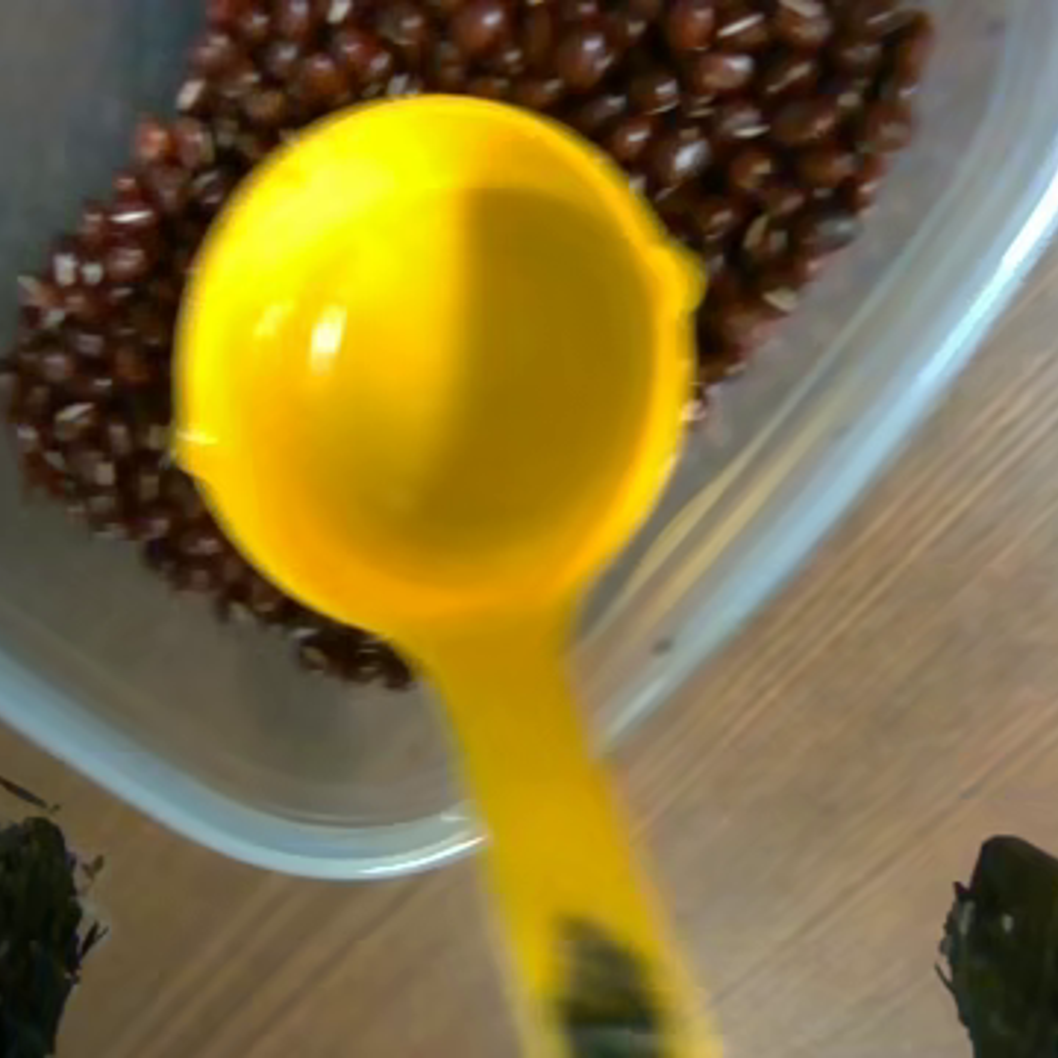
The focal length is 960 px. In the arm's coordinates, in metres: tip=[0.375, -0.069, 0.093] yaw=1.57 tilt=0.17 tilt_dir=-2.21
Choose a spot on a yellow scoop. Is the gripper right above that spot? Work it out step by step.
Yellow scoop: at (433, 333)
Spot straight below the gripper: (553, 749)
Error right in the image ≈ -0.019 m
Error up in the image ≈ 0.048 m
Image right, in the arm's axes = (cos(yaw), sin(yaw)) = (cos(1.57), sin(1.57)) = (0.001, 1.000)
Image up, in the arm's axes = (-sin(yaw), cos(yaw)) = (-1.000, 0.001)
Move = error right × image right + error up × image up = -0.019 × (0.001, 1.000) + 0.048 × (-1.000, 0.001) = (-0.048, -0.019) m
Target = tip + move = (0.375, -0.069) + (-0.048, -0.019) = (0.327, -0.088) m
Distance to move = √((-0.048)² + (-0.019)²) = 0.052 m
Lined up (within 0.02 m)? 0.052 ≥ 0.02, so no
